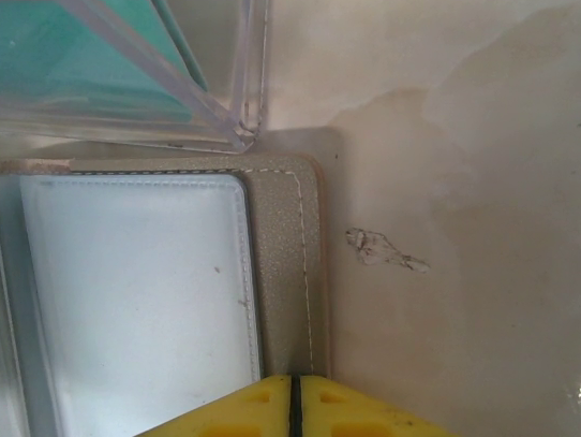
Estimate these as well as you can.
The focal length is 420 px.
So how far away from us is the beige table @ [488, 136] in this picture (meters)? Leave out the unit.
0.073

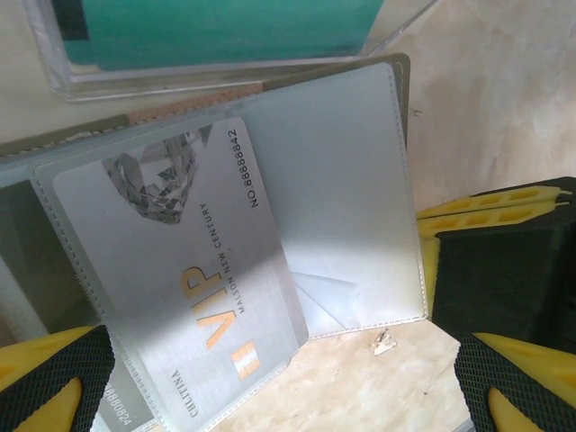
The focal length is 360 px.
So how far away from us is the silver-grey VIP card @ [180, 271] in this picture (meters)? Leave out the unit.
0.101

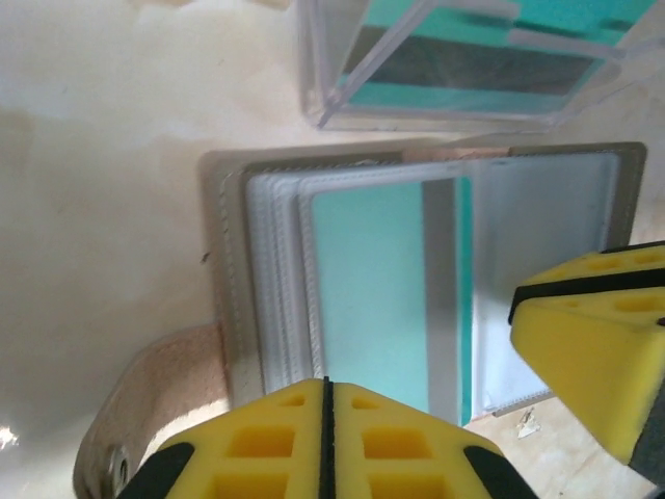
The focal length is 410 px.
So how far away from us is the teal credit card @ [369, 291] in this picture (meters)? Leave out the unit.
0.114

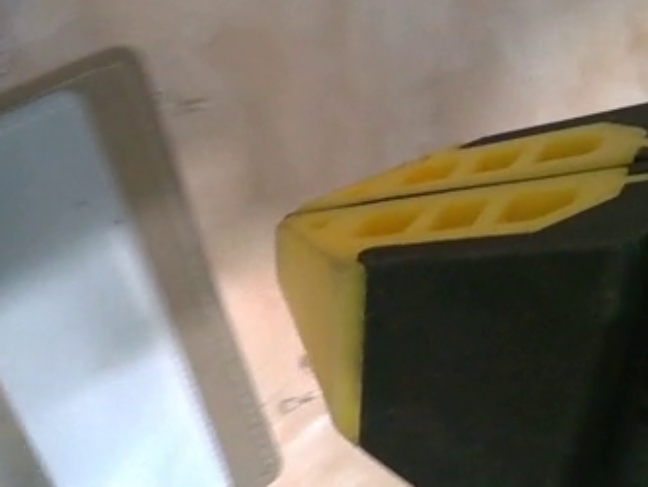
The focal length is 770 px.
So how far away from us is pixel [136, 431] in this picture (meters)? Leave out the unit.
0.156

